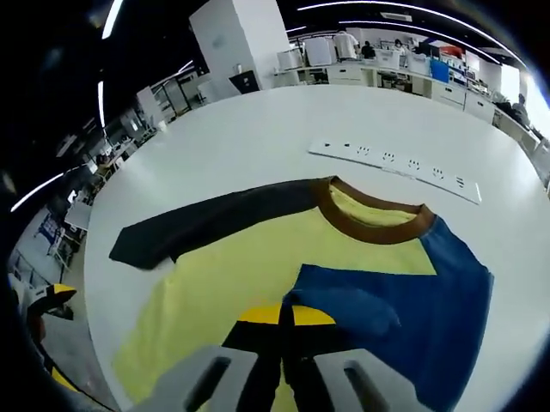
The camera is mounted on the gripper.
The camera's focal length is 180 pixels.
Depth check: which is nearer the camera, pixel (202, 286) or pixel (225, 137)? Reply in plain English. In this photo, of pixel (202, 286) and pixel (225, 137), the one closer to the camera is pixel (202, 286).
What is the distance between the camera and pixel (137, 297)? Reply in plain English. From the viewpoint of this photo, pixel (137, 297) is 18.5 cm away.
what's the real distance pixel (202, 286) to pixel (155, 293)
Reply in plain English. As the crow flies, pixel (202, 286) to pixel (155, 293) is 8.2 cm.
I'd like the distance from the camera to pixel (155, 293). Reply in plain English. The z-distance from the camera to pixel (155, 293) is 17.9 cm.
How far does pixel (401, 203) lie from the point of view of this shot? Reply in plain English. The range from the camera to pixel (401, 203) is 17.7 cm.
